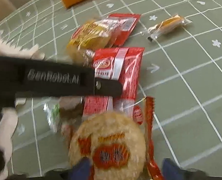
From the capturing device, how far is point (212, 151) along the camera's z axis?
143 millimetres

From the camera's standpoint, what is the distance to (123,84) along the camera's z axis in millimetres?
188

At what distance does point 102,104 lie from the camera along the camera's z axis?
185 mm

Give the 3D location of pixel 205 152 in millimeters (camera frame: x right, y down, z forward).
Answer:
(87, 55, 145)

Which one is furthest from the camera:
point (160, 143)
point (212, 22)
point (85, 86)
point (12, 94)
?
point (212, 22)

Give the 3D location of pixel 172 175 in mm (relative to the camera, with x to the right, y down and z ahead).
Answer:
(36, 50, 94)

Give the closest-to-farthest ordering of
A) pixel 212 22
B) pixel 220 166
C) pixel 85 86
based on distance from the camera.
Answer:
pixel 85 86 < pixel 220 166 < pixel 212 22

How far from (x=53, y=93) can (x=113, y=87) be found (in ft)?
0.24

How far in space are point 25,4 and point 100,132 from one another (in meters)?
0.50

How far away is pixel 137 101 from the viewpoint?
0.20 metres

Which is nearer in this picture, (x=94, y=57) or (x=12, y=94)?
(x=12, y=94)

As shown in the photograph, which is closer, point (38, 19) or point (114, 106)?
point (114, 106)

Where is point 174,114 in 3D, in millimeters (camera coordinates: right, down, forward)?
(64, 24, 176)

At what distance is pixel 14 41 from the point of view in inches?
15.83

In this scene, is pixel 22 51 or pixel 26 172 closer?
pixel 26 172

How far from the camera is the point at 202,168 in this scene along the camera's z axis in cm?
13.7

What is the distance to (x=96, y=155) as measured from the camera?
0.424ft

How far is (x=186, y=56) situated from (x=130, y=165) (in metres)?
0.16

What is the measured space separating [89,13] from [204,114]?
0.28 metres

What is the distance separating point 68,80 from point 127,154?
2.63 inches

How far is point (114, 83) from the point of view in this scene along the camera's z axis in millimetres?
162

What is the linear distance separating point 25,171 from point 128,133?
153 millimetres

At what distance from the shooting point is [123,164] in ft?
0.40
